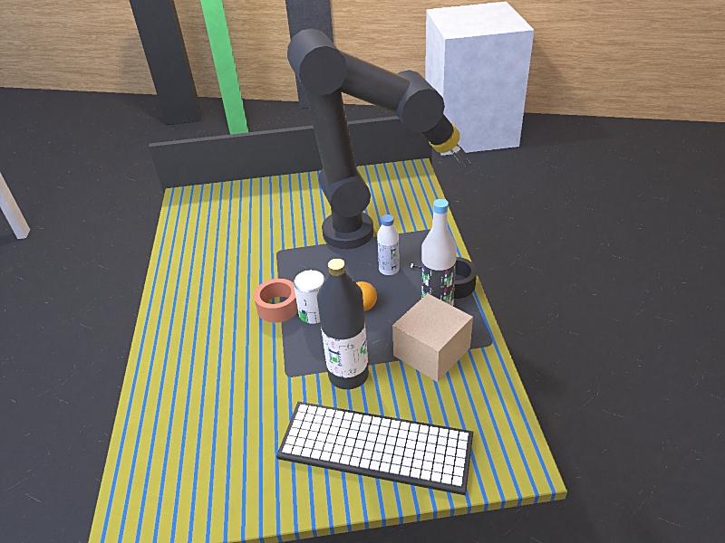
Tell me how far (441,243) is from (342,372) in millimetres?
342

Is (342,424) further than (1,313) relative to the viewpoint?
No

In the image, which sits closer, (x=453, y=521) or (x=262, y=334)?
(x=262, y=334)

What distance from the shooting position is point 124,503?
1.103 metres

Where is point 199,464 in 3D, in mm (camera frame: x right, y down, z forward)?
(-312, 371, 1155)

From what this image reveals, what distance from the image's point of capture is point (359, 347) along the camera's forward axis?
120.1 cm

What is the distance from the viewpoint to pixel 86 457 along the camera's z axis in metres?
1.906

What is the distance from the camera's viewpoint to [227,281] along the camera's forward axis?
1.556 meters

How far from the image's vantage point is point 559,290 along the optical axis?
235.8 cm

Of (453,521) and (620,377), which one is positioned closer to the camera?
(453,521)

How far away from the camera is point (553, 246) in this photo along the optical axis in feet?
8.397

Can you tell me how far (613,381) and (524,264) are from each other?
638 mm

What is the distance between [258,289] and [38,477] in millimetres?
1040

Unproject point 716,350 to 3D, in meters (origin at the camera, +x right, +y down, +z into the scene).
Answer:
(1.225, 0.274, 2.087)

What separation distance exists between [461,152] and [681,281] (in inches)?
51.81

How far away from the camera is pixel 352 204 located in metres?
1.547

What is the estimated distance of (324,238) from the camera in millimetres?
1645

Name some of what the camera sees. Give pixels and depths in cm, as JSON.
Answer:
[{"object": "bottle", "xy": [439, 257], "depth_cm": 129.0}, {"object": "keyboard", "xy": [379, 447], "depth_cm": 114.2}, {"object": "can", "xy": [308, 295], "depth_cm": 135.6}]
